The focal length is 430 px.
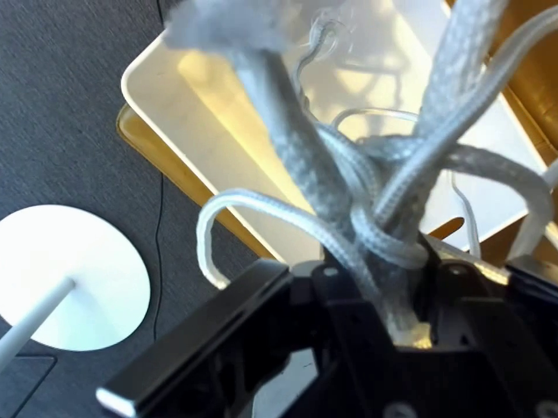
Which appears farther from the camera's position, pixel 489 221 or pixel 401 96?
pixel 401 96

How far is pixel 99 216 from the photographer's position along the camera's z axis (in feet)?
4.740

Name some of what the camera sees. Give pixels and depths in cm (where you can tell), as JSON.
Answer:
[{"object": "container", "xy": [171, 87], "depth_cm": 51.9}, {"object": "cords", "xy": [300, 139]}]

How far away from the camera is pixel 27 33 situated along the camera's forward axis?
1.246 m

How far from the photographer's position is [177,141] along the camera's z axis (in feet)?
1.495

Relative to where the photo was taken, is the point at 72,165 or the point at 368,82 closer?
the point at 368,82

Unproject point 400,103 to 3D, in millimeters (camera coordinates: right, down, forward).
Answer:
(158, -139, 550)

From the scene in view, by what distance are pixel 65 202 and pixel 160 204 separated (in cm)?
31.1

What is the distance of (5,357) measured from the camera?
1.216m

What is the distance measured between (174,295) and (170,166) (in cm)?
105.0

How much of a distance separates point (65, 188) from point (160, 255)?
0.370m

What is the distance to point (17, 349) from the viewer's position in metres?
1.273

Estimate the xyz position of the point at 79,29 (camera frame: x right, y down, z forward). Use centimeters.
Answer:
(-56.1, -50.9, 123.7)

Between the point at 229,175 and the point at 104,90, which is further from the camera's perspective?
the point at 104,90

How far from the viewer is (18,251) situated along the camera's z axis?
1.494m

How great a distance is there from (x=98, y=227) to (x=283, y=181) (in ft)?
3.404

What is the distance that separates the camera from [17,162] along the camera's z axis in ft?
4.586

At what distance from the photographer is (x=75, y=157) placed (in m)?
1.386
